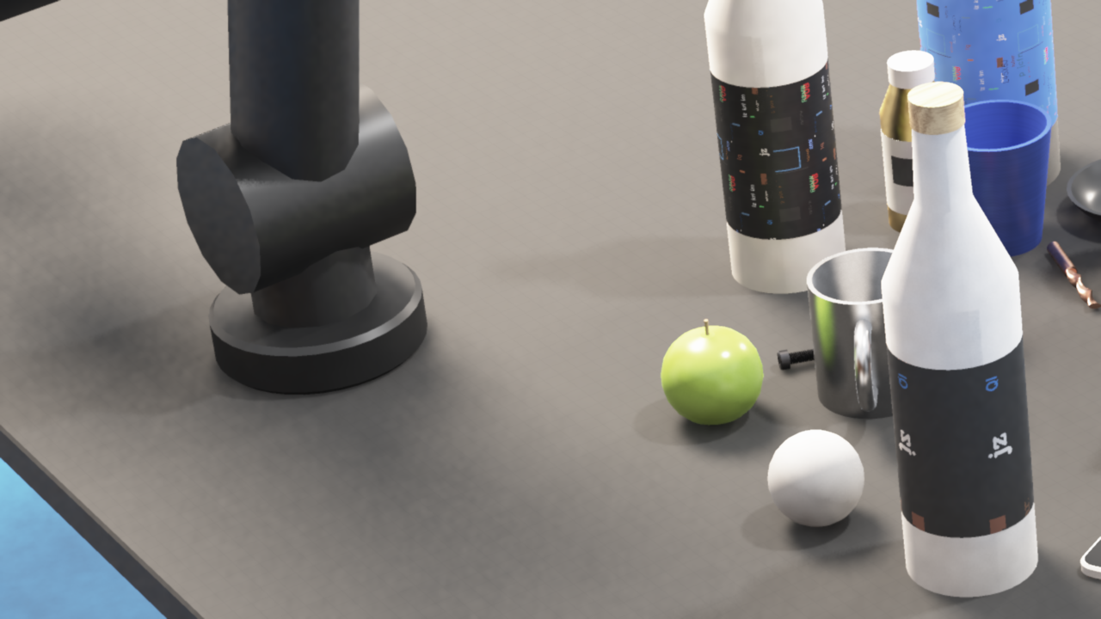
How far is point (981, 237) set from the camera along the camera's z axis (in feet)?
7.400

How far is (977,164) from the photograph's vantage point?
264.8cm

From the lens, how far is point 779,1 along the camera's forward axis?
2.589 metres

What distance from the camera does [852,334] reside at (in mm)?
2501

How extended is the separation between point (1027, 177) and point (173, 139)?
671 mm

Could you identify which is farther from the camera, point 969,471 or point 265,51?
point 265,51

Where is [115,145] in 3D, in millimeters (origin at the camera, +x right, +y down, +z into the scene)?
(-316, -119, 2990)

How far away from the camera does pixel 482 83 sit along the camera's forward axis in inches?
118.52

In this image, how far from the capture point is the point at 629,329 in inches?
104.78

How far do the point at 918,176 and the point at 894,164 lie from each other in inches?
18.32

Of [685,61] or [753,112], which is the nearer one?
[753,112]

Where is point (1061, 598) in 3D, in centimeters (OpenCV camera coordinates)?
(29.0, 16.4, 232.9)

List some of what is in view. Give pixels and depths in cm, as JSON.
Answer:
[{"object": "bolt", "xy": [794, 358], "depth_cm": 258.9}, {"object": "bottle", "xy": [956, 373], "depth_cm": 227.1}]

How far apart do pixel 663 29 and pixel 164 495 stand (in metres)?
0.685

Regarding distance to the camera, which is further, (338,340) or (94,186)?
(94,186)

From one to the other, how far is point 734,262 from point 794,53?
0.166 meters

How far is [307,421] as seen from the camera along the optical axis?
2.605 meters

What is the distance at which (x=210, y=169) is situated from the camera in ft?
8.516
